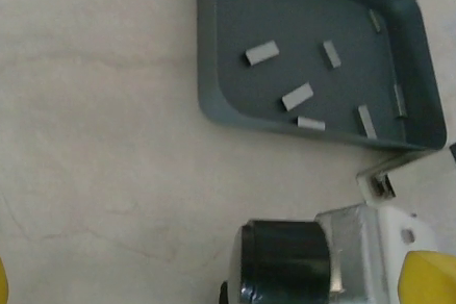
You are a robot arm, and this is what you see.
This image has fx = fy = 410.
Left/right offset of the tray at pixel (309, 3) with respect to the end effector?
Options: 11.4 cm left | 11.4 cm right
11.4 cm right

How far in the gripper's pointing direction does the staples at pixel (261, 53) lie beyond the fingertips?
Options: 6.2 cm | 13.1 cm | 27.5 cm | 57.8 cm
27.5 cm

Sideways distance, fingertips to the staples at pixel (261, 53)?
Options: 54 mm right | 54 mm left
54 mm right

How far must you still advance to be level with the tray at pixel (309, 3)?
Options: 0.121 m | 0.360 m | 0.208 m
0.360 m

